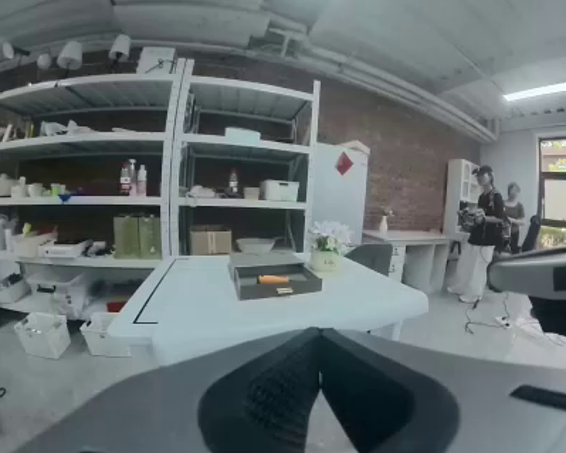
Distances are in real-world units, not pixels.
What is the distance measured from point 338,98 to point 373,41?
2.533 ft

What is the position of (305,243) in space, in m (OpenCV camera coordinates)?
(0.175, 0.133, 1.649)

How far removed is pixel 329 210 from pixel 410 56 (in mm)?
2207

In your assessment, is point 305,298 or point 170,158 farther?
point 170,158

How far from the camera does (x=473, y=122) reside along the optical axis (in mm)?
2373

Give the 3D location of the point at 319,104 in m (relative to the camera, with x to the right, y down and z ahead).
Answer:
(0.387, -1.380, 2.195)

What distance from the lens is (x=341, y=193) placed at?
67.83 inches

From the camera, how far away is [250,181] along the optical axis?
2089 millimetres

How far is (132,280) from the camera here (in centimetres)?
173.1

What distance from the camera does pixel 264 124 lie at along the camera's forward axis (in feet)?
6.727

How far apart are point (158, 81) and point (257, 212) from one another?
54.82 inches

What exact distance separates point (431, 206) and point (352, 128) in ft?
5.715

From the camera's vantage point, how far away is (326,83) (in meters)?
2.182

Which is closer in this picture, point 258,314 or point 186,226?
point 258,314

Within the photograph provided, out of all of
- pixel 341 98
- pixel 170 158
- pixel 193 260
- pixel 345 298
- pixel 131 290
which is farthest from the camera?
pixel 341 98

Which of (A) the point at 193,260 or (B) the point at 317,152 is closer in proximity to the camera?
(A) the point at 193,260

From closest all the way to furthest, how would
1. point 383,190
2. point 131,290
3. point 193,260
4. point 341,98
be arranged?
1. point 193,260
2. point 131,290
3. point 341,98
4. point 383,190

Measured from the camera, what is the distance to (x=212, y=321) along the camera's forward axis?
432 mm

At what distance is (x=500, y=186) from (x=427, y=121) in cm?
198.2

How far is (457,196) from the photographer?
2618mm

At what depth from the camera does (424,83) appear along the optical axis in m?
2.328

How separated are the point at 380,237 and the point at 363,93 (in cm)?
182.3

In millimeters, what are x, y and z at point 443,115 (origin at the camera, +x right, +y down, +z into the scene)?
(2374, -1711, 2487)
